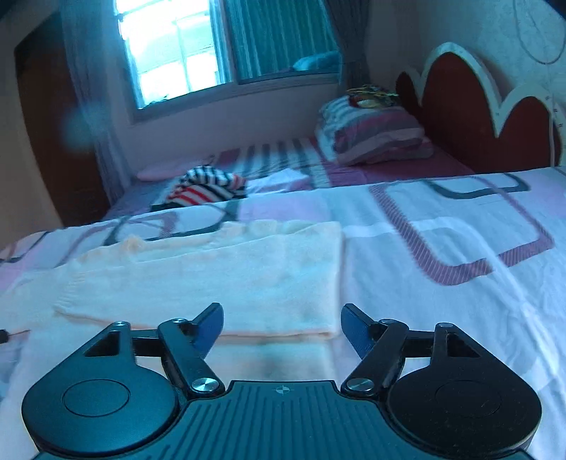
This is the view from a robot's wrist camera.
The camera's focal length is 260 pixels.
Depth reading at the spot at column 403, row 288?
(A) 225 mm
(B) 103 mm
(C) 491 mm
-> (A) 225 mm
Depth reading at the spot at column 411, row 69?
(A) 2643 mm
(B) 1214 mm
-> (B) 1214 mm
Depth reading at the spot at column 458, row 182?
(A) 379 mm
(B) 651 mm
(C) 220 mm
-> (A) 379 mm
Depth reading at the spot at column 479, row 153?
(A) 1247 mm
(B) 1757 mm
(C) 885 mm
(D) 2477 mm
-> (C) 885 mm
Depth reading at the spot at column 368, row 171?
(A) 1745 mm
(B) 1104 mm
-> (B) 1104 mm
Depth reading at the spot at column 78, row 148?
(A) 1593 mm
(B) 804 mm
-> (A) 1593 mm
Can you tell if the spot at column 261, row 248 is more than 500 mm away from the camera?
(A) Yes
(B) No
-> (B) No
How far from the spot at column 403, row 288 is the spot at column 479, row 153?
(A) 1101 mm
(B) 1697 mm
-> (A) 1101 mm
